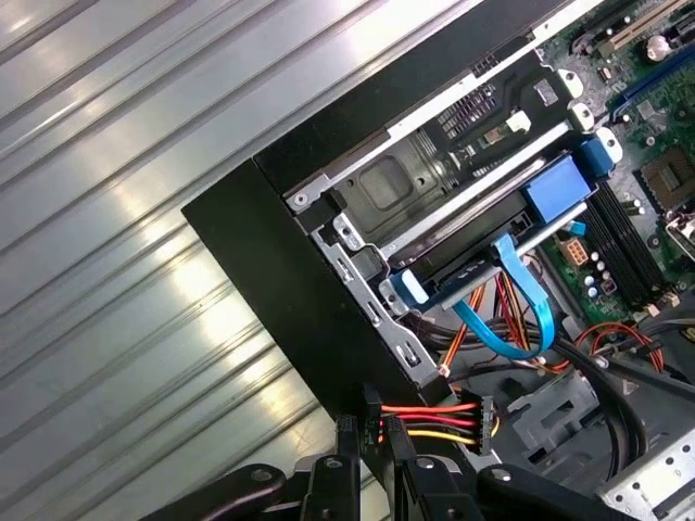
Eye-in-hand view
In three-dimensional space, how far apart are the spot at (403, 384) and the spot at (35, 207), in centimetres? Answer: 32.2 centimetres.
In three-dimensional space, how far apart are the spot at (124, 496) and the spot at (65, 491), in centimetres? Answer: 4.6 centimetres.
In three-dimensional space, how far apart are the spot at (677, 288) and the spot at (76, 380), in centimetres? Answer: 49.8 centimetres.
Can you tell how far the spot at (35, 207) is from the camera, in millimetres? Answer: 332 millimetres.
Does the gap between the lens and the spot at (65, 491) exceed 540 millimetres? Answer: Nope.
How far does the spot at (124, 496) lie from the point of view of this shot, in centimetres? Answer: 34.5 centimetres.
